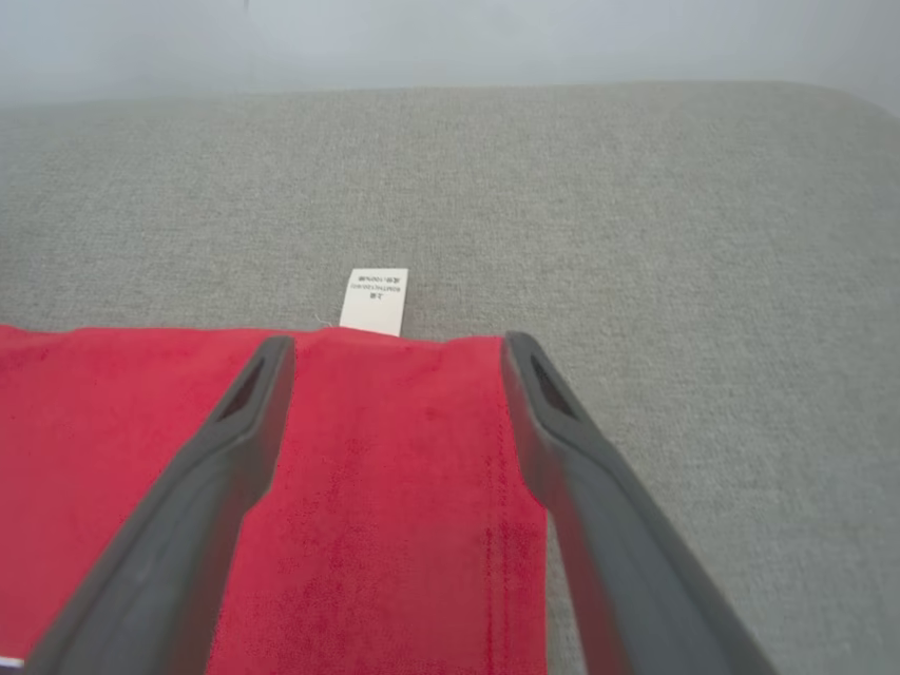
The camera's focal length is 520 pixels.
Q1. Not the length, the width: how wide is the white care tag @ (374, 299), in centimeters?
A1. Around 2.8 centimeters.

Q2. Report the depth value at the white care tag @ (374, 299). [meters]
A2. Around 0.232 meters.

